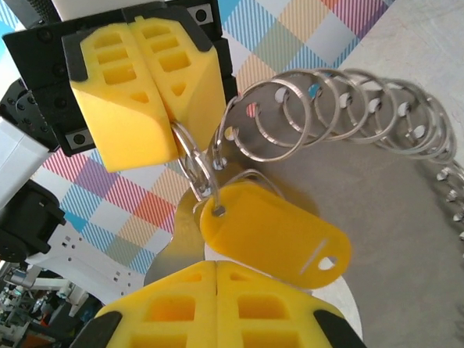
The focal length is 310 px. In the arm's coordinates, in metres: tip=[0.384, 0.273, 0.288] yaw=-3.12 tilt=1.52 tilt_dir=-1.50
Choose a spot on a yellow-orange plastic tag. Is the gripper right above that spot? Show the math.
Yellow-orange plastic tag: pixel (264, 232)
Where the gripper would land: below the image
Offset right in the image ≈ 0.016 m
Offset up in the image ≈ 0.010 m
Image right, in the arm's axes = (cos(yaw), sin(yaw)) = (cos(-3.12), sin(-3.12)) = (-1.000, -0.022)
Image up, in the arm's axes = (-sin(yaw), cos(yaw)) = (0.022, -1.000)
Move = offset right × image right + offset up × image up = 0.016 × (-1.000, -0.022) + 0.010 × (0.022, -1.000) = (-0.016, -0.010) m
Target = tip + move = (0.384, 0.273) + (-0.016, -0.010) = (0.368, 0.263) m
Length of the move = √((-0.016)² + (-0.010)²) = 0.019 m
Lined up (within 0.02 m)? 0.019 < 0.02, so yes
